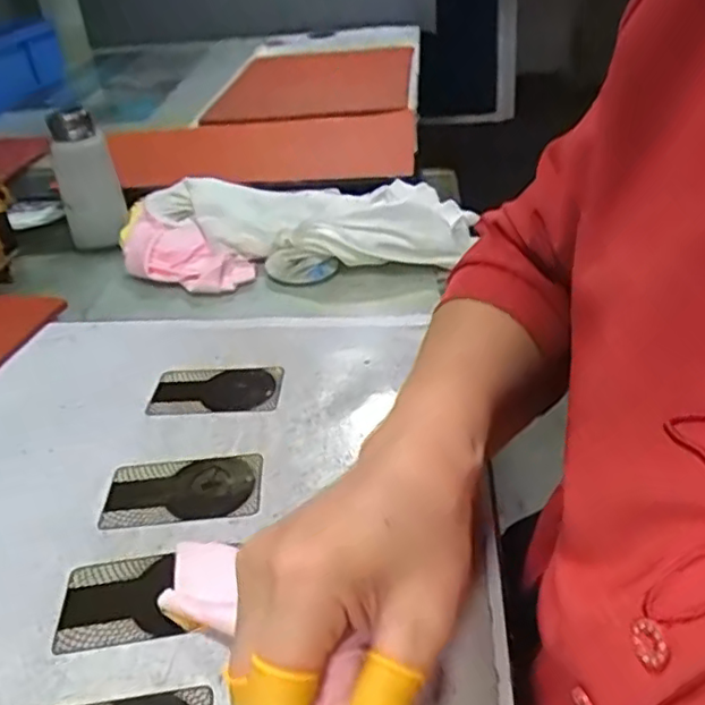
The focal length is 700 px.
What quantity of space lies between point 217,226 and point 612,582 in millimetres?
524

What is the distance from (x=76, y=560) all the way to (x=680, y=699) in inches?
11.40

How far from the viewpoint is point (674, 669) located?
0.179 m

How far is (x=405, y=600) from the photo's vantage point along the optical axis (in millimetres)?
205

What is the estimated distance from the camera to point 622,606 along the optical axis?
0.651ft

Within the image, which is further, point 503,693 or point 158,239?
point 158,239

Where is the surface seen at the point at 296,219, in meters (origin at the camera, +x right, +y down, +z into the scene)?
(-0.055, -0.130, 0.680)

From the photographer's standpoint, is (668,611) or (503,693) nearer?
(668,611)

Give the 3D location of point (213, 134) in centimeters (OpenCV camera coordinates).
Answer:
(-18.9, -29.7, 95.2)

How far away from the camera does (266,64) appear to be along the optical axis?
1.273m

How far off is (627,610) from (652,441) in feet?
0.157

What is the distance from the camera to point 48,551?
0.364 meters

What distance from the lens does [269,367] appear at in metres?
0.494

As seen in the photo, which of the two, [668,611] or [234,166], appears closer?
[668,611]

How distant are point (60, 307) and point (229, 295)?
144 mm

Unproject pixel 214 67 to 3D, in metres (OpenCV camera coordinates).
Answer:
(-0.253, -0.524, 1.284)

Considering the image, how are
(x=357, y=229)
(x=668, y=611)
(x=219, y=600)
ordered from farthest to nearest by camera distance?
(x=357, y=229)
(x=219, y=600)
(x=668, y=611)

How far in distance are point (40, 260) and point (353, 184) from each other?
324 millimetres

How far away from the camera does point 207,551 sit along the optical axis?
353 mm

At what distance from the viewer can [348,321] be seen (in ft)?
1.785

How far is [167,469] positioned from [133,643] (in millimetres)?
116

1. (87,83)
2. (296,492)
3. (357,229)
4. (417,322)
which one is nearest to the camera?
(296,492)

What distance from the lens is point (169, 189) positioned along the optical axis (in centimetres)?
70.9
